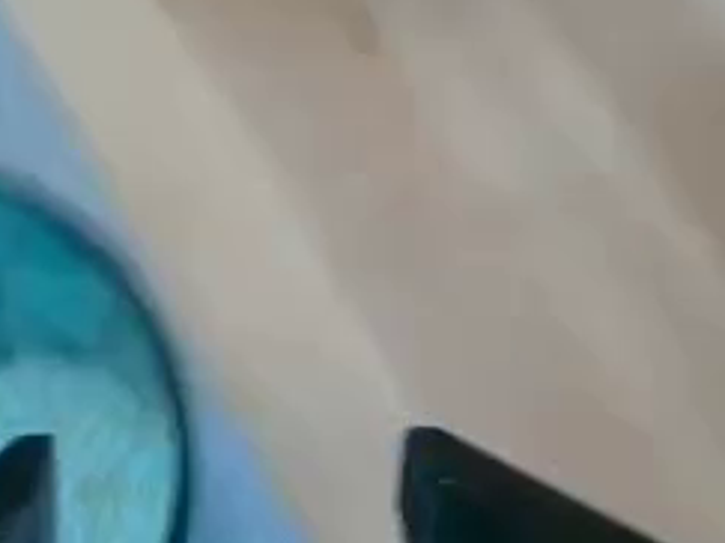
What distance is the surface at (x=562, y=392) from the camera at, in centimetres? 28.2
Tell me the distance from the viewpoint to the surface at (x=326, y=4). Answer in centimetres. 31.5
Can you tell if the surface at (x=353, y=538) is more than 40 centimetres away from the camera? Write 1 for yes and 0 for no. 0
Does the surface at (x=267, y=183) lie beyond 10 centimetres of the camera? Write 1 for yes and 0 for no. 1
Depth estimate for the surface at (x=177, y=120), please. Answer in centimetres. 30.0
